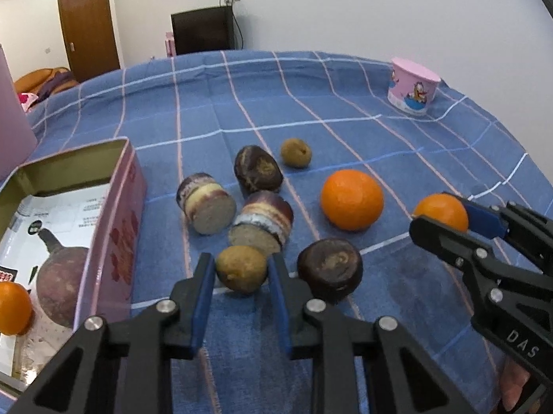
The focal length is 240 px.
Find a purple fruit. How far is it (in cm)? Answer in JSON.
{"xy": [60, 281], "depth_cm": 8.7}
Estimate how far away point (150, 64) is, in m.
0.35
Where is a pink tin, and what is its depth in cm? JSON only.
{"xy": [120, 214], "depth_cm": 14.1}
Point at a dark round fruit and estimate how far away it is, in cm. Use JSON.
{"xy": [329, 270], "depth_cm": 11.8}
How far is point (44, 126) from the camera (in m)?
0.33
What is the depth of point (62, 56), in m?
2.55
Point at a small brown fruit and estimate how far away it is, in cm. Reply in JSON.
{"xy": [296, 153], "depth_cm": 20.7}
